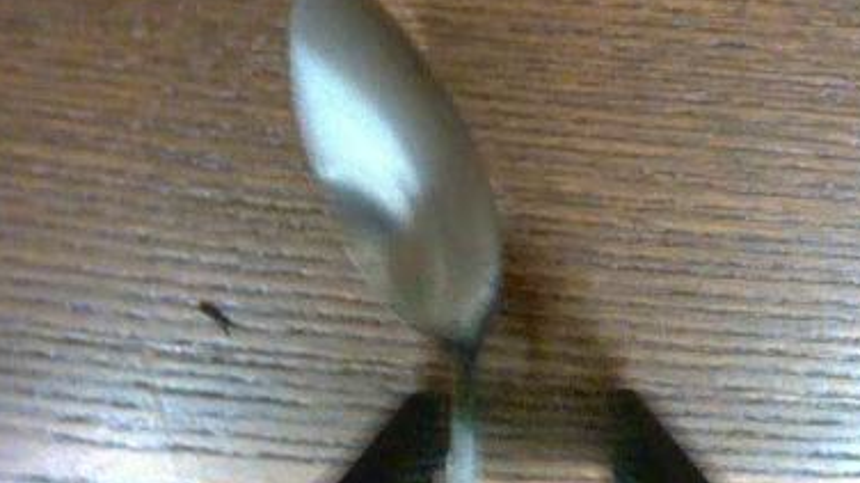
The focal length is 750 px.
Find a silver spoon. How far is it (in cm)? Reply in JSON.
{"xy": [385, 138], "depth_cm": 7.9}
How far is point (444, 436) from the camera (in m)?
0.098
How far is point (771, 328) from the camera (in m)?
0.095
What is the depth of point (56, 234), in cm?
9.4
